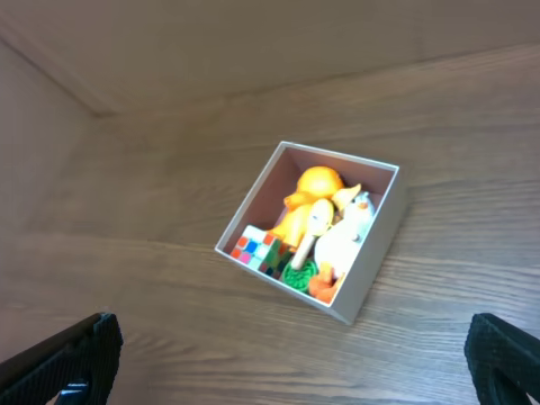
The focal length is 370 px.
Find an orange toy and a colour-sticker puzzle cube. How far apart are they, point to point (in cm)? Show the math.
Orange toy: pixel (322, 288), depth ≈ 46.3 cm
Colour-sticker puzzle cube: pixel (260, 251), depth ≈ 50.9 cm
Gap across the image ≈ 9.1 cm
Depth gap = 50.9 - 46.3 = 4.6 cm
Distance = √(gap across the image² + depth gap²) = √(9.1² + 4.6²) = 10.2 cm
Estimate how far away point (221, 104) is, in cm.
84.3
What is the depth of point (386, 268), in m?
0.487
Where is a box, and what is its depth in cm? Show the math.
Pixel: (262, 209)
Opposite edges: (255, 184), (385, 251)
Size in pixels = √((385 - 255)² + (251 - 184)²) = 146 px
Physical size ≈ 20.7 cm
Distance = focal length × physical size / size in pixels = 370 × 20.7 / 146 = 52.5 cm
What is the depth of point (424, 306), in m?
0.443
